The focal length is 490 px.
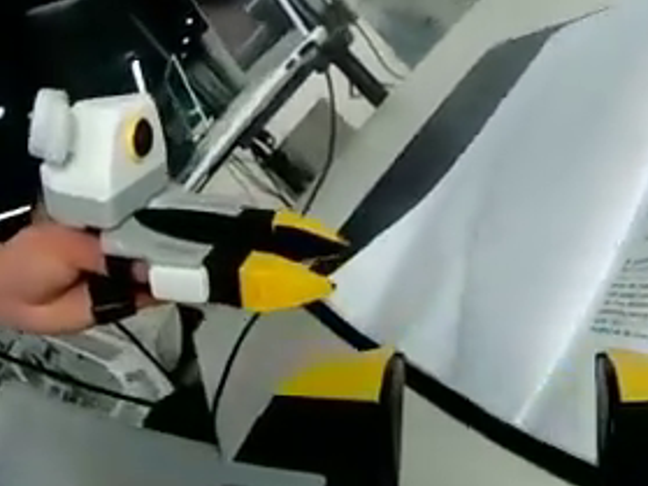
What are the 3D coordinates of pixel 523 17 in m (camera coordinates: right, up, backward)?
(0.207, 0.242, -0.454)

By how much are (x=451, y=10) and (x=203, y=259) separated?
3.568 metres

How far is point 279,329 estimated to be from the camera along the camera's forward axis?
1.271ft

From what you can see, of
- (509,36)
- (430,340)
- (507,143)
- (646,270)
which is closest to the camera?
(646,270)

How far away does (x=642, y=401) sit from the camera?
0.244 feet

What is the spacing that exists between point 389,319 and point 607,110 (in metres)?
0.165

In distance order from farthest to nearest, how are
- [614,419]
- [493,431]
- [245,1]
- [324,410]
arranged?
[245,1] → [493,431] → [324,410] → [614,419]

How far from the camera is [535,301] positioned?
18.2 cm

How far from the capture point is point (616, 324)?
0.141 metres

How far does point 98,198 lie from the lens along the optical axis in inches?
10.11

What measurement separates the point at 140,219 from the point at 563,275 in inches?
9.59

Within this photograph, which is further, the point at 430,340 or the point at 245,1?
the point at 245,1

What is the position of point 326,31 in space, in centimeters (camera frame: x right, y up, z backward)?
(-0.7, 25.5, -56.8)

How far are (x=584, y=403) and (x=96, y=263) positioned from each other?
0.271m

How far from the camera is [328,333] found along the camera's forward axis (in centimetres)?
32.3

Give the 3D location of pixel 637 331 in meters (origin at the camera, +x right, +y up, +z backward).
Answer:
(0.096, -0.032, -0.132)

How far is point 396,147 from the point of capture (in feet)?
1.533

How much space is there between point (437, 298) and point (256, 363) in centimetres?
18.9

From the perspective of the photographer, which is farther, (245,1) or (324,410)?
(245,1)

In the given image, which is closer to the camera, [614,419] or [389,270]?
[614,419]

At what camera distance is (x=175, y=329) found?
1542 millimetres

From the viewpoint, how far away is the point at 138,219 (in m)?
0.296

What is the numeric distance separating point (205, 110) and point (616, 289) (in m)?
1.442
